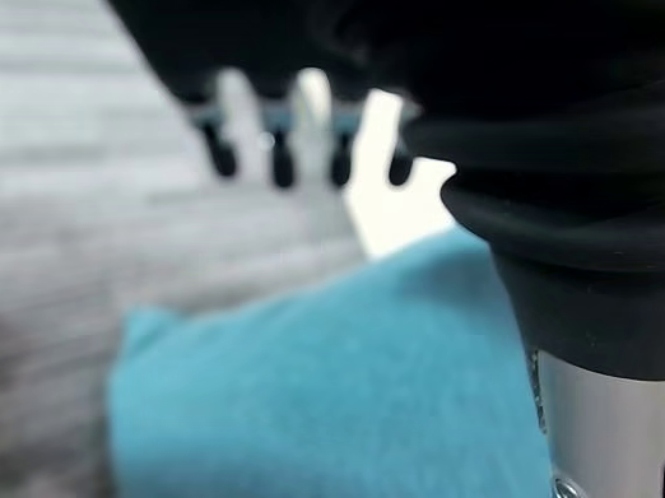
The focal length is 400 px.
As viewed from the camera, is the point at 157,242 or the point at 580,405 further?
the point at 157,242

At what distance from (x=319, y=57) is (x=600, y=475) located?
119mm

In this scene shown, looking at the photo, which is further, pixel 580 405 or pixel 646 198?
pixel 580 405

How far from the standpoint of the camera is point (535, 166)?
64 mm

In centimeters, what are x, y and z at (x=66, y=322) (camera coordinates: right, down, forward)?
(-36.0, 10.0, 53.9)

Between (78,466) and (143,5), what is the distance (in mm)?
581

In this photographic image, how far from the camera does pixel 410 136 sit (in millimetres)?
76

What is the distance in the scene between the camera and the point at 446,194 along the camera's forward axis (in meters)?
0.08

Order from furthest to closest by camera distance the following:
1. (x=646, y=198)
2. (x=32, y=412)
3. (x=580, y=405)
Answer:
(x=32, y=412)
(x=580, y=405)
(x=646, y=198)

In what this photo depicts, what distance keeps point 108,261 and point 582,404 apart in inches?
25.22

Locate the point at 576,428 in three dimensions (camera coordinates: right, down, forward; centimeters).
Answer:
(5.7, 4.2, 9.3)

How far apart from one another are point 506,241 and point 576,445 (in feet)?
0.19

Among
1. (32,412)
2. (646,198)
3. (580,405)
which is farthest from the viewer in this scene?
(32,412)

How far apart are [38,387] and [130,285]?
0.17 metres

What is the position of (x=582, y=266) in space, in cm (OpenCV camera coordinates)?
(4.4, 0.3, 7.1)

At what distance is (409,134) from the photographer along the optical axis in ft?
0.25

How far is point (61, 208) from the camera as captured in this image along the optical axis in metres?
0.60

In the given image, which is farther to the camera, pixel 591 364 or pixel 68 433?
pixel 68 433

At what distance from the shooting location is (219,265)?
0.68 m

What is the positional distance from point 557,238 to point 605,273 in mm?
15

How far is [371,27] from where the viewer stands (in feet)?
0.22

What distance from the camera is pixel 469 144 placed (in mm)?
69

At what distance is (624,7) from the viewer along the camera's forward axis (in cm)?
5.1
